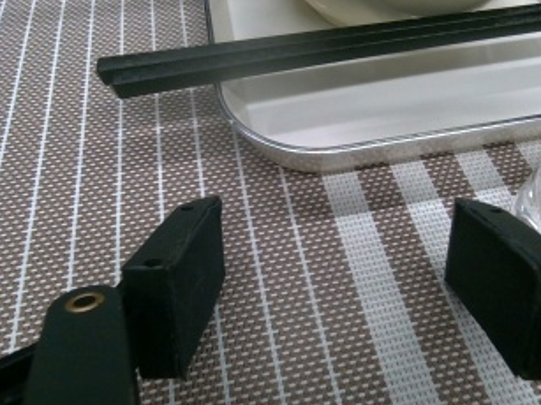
Q1. Estimate the distance between the camera and the small silver tray @ (418, 101). Use a full sentence.
A1. In camera coordinates, the small silver tray @ (418, 101) has a depth of 13.4 cm.

Q2. distance camera the spot at (515, 23)
Use a full sentence.
A2. As far as I can tell, the spot at (515, 23) is 12.1 cm from the camera.

Q3. Looking at this photo, is the spot at (355, 132) or the spot at (9, 29) farther from where the picture was taken? Use a full sentence.
A3. Of the spot at (355, 132) and the spot at (9, 29), the one sitting further away is the spot at (9, 29).

Q4. What is the distance between the small silver tray @ (418, 101) and the spot at (515, 23), measured point to point? Use a full sentence.
A4. The distance from the small silver tray @ (418, 101) to the spot at (515, 23) is 3.9 cm.

